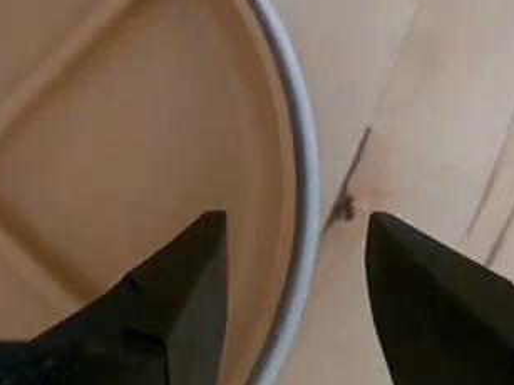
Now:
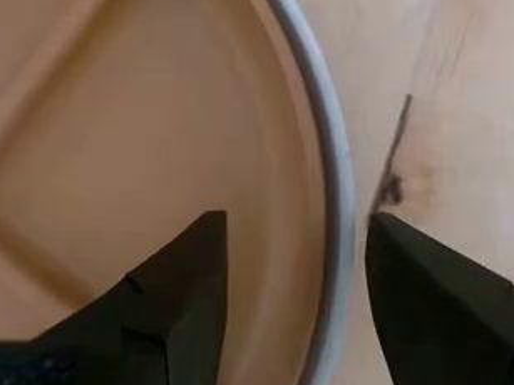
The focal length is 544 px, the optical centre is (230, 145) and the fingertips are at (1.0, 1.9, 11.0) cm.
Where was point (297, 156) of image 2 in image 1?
[275, 171]
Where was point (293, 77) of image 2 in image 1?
[280, 102]
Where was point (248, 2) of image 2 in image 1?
[248, 32]
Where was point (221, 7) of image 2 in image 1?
[221, 32]
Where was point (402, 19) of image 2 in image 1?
[371, 61]
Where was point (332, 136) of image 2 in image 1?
[306, 156]
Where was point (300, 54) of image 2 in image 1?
[287, 82]
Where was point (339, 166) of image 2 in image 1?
[309, 182]
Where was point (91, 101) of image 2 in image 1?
[94, 100]
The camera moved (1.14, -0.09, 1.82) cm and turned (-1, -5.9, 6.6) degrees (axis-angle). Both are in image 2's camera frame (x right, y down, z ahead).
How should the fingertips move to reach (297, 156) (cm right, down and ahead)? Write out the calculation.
In image 1: (275, 171)
Lens distortion: small
Without the rotation = (275, 171) rotated by (1, 5.9, -6.6) degrees = (334, 153)
Disparity in x = 334 - 297 = 37 px
Pixels from centre = 334 - 230 = 104 px
Depth = (focal length × move right - pixels from centre × move ahead) / disparity = (544 × 1.14 - 104 × 1.82) / 37 = (620.16 - 189.28) / 37 = 430.88 / 37 = 11.6 cm
Right of the camera = (x - centre x) × depth / focal length = (297 - 230) × 11.6 / 544 = 1.4 cm
Down from the camera = (y - centre y) × depth / focal length = (156 - 145) × 11.6 / 544 = 0.2 cm
Offset = (right, down, depth) - fingertips = (1.4, 0.2, 11.6) - (1.0, 1.9, 11.0) = (0.4, -1.7, 0.6) cm
Is that point where the fingertips would close? maybe
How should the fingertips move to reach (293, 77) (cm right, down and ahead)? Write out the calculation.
In image 1: (280, 102)
Lens distortion: small
Without the rotation = (280, 102) rotated by (1, 5.9, -6.6) degrees = (331, 83)
Disparity in x = 331 - 293 = 38 px
Pixels from centre = 331 - 230 = 101 px
Depth = (focal length × move right - pixels from centre × move ahead) / disparity = (544 × 1.14 - 101 × 1.82) / 38 = (620.16 - 183.82) / 38 = 436.34 / 38 = 11.5 cm
Right of the camera = (x - centre x) × depth / focal length = (293 - 230) × 11.5 / 544 = 1.3 cm
Down from the camera = (y - centre y) × depth / focal length = (77 - 145) × 11.5 / 544 = -1.4 cm
Offset = (right, down, depth) - fingertips = (1.3, -1.4, 11.5) - (1.0, 1.9, 11.0) = (0.3, -3.3, 0.5) cm
Is that point where the fingertips would close? no
